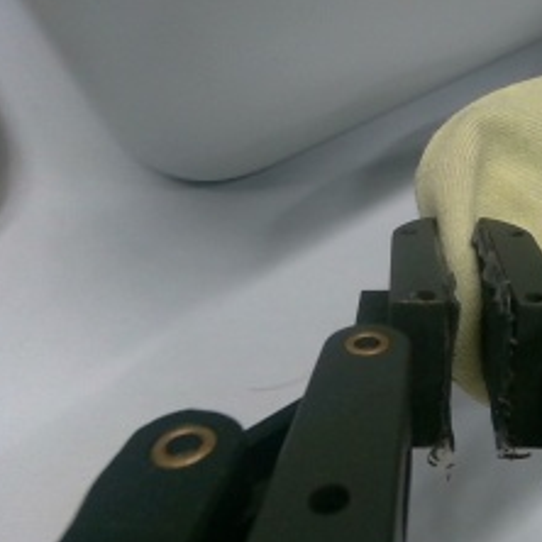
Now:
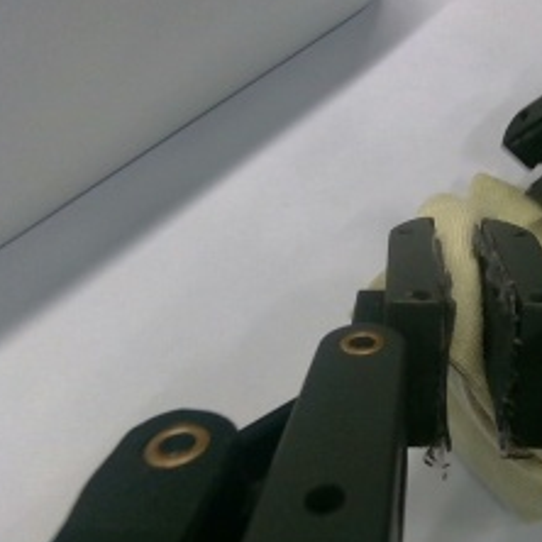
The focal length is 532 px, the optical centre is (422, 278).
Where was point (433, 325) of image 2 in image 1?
on the gripper
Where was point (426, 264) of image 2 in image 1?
on the gripper
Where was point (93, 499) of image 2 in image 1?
on the gripper
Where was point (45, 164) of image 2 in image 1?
[499, 21]
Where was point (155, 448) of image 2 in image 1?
on the gripper
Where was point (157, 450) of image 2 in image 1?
on the gripper
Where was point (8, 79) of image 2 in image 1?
out of view
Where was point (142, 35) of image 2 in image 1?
out of view
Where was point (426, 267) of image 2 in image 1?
on the gripper
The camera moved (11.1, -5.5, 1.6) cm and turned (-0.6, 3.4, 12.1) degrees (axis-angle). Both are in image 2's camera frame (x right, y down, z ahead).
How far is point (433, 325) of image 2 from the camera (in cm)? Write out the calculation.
In image 1: it moves with the camera, so can't triangulate
Depth by eye: about 7.8 cm
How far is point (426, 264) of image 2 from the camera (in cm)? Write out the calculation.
In image 1: it moves with the camera, so can't triangulate
Depth by eye: about 8.7 cm
